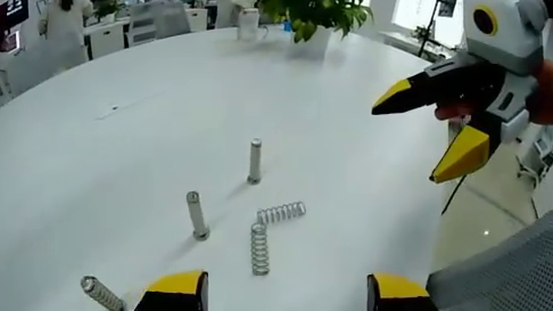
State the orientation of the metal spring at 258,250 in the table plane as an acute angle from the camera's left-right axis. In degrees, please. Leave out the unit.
86
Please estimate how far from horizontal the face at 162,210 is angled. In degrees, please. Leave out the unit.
0
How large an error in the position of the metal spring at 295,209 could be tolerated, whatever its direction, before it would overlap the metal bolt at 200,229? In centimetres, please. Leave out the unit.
5.4
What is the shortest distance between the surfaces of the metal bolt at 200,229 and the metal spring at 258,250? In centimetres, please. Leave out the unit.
4.4
